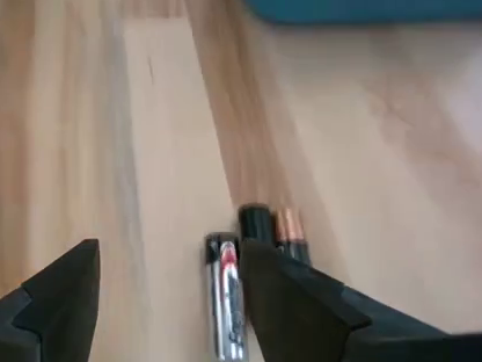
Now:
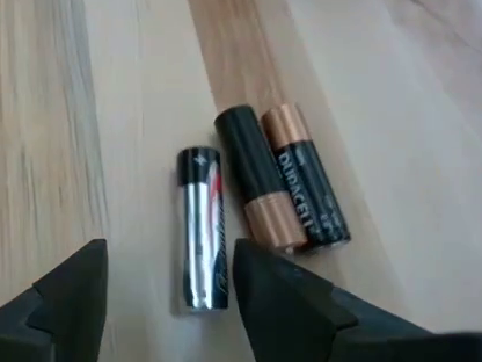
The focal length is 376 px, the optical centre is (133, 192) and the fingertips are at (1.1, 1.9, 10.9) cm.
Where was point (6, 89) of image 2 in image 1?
[71, 190]
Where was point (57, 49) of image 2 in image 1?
[111, 161]
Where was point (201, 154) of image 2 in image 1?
[223, 239]
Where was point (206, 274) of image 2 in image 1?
[230, 332]
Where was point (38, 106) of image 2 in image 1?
[96, 203]
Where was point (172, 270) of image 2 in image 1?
[203, 332]
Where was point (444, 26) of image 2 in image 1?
[426, 142]
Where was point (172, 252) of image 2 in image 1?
[202, 317]
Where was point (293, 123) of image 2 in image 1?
[292, 224]
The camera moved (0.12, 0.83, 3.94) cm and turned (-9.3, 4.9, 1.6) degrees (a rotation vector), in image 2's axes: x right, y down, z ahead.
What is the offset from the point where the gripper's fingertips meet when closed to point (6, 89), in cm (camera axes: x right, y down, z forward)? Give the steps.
In image 1: (71, 190)
Lens distortion: small
Without the rotation = (71, 190) rotated by (9.3, -4.9, -1.6) degrees = (35, 130)
Parallax in y = 130 − 89 = 41 px
Pixels from centre = 130 − 192 = -62 px
Depth = (focal length × move down − pixels from centre × move ahead) ÷ parallax = (376 × 0.83 − (-62) × 3.94) ÷ 41 = (312.08 − (-244.28)) ÷ 41 = 556.36 ÷ 41 = 13.6 cm
Right of the camera = (x − centre x) × depth ÷ focal length = (6 − 133) × 13.6 ÷ 376 = -4.6 cm
Down from the camera = (y − centre y) × depth ÷ focal length = (89 − 192) × 13.6 ÷ 376 = -3.7 cm
From the fingertips = (right, down, depth) − fingertips = (-4.6, -3.7, 13.6) − (1.1, 1.9, 10.9) = (-5.7, -5.6, 2.7) cm
Would closing now pinch that exact spot? no
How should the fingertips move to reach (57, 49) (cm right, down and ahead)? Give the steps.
In image 1: (111, 161)
Lens distortion: small
Without the rotation = (111, 161) rotated by (9.3, -4.9, -1.6) degrees = (76, 99)
Parallax in y = 99 − 49 = 50 px
Pixels from centre = 99 − 192 = -93 px
Depth = (focal length × move down − pixels from centre × move ahead) ÷ parallax = (376 × 0.83 − (-93) × 3.94) ÷ 50 = (312.08 − (-366.42)) ÷ 50 = 678.5 ÷ 50 = 13.6 cm
Right of the camera = (x − centre x) × depth ÷ focal length = (57 − 133) × 13.6 ÷ 376 = -2.7 cm
Down from the camera = (y − centre y) × depth ÷ focal length = (49 − 192) × 13.6 ÷ 376 = -5.2 cm
From the fingertips = (right, down, depth) − fingertips = (-2.7, -5.2, 13.6) − (1.1, 1.9, 10.9) = (-3.8, -7.1, 2.7) cm
Would closing now pinch that exact spot? no
